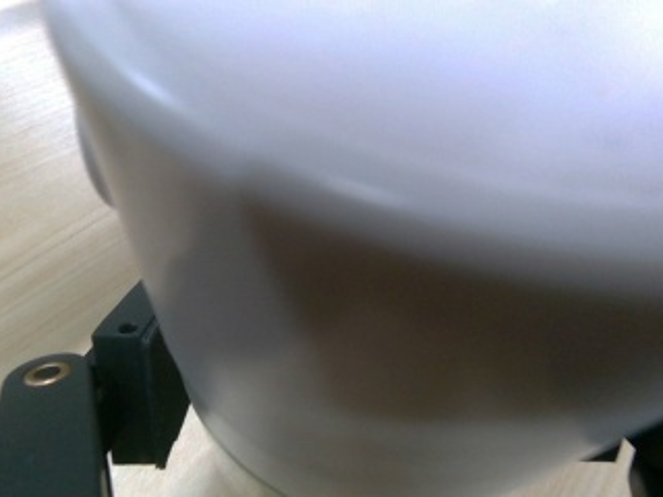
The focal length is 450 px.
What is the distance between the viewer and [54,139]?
0.21 metres

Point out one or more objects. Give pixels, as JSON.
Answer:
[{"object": "cup", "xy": [444, 239]}]

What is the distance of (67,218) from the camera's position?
18.4 centimetres

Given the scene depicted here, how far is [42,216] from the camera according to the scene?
182 mm

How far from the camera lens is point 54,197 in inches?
7.44

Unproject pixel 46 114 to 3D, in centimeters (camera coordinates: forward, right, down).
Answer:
(21.8, -14.4, -6.8)

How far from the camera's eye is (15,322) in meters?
0.15

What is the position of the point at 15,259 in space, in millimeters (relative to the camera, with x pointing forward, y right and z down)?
(169, -125, 5)

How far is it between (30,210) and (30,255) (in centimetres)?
2.4

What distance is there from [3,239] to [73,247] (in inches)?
1.14

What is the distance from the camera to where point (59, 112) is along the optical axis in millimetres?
219

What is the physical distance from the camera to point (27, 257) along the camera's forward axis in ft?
0.56

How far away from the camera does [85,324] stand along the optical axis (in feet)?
0.52
